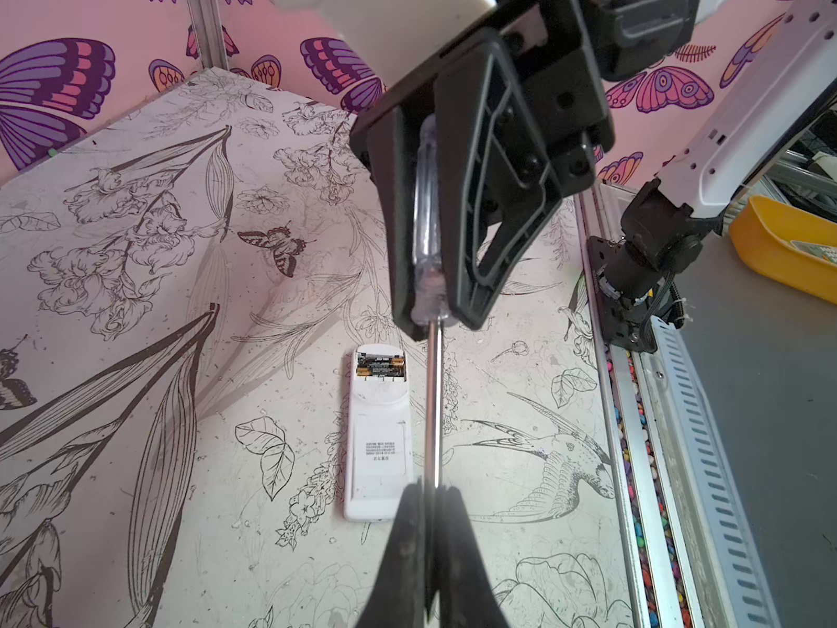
Prompt: What's the white remote near (379, 437)'s width?
Response: 5.4 centimetres

Prompt: Guess how far the white remote near (379, 437) is from the lens.
Response: 30.3 centimetres

